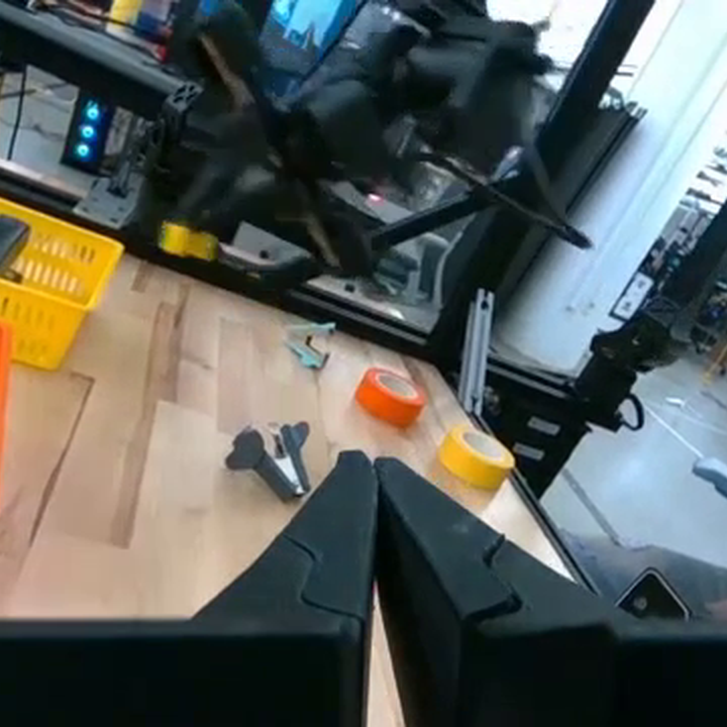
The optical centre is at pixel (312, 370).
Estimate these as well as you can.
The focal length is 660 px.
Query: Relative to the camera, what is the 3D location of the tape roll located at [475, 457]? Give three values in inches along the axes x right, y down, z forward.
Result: (5.5, 2.9, 21.9)
